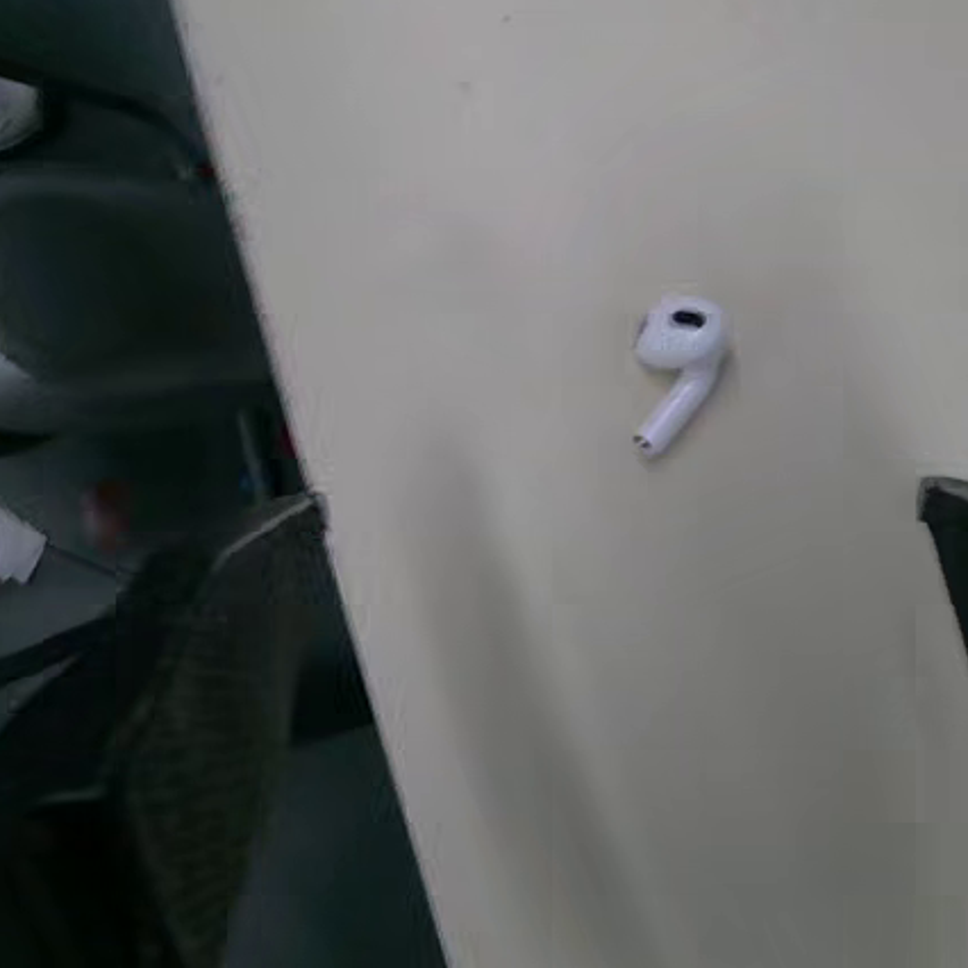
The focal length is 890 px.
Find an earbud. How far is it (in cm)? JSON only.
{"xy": [685, 330], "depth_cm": 17.3}
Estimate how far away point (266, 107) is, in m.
0.183
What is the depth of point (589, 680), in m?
0.181
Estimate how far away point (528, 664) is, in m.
0.182
